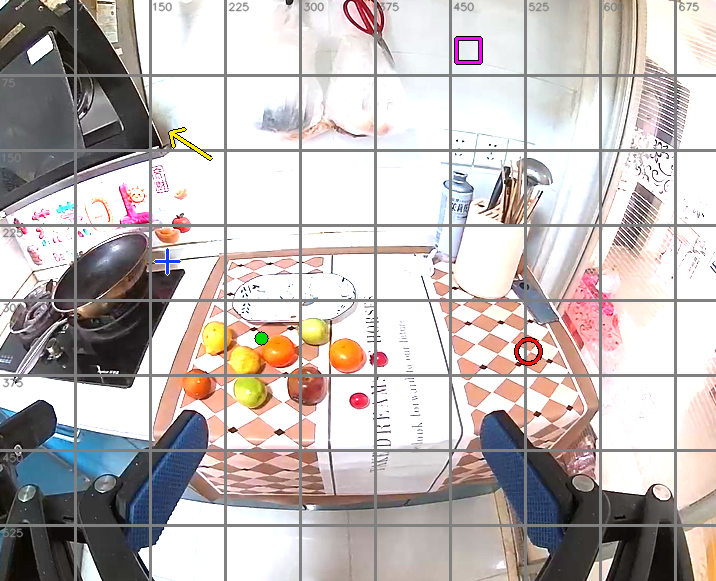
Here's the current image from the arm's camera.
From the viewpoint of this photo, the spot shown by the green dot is 65.2 centimeters away.
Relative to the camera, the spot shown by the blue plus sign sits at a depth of 87.9 centimeters.
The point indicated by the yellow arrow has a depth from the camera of 64.9 centimeters.
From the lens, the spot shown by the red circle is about 62.9 centimeters away.
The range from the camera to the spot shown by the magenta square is 56.8 centimeters.
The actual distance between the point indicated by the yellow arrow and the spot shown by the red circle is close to 98.0 centimeters.
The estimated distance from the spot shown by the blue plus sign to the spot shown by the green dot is 48.6 centimeters.
